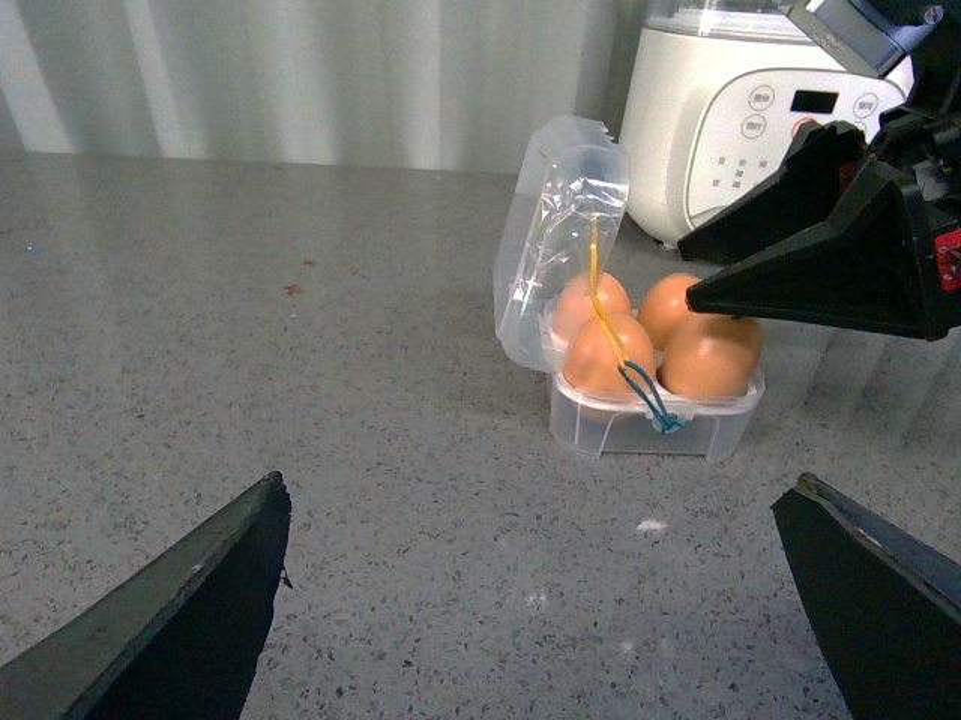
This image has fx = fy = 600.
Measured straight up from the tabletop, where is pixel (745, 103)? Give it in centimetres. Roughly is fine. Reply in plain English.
Its height is 13 centimeters.

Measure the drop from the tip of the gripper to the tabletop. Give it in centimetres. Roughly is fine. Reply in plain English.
The tips are 11 centimeters up.

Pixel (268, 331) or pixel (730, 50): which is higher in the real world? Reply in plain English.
It's pixel (730, 50).

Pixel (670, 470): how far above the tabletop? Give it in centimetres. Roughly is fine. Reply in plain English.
It's 0 centimeters up.

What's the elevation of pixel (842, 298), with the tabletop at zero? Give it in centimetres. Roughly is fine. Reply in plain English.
Its height is 10 centimeters.

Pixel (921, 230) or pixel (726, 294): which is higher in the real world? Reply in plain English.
It's pixel (921, 230).

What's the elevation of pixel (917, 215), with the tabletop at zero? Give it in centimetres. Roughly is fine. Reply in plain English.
It's 13 centimeters up.

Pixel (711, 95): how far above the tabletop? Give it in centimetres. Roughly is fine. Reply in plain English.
It's 14 centimeters up.

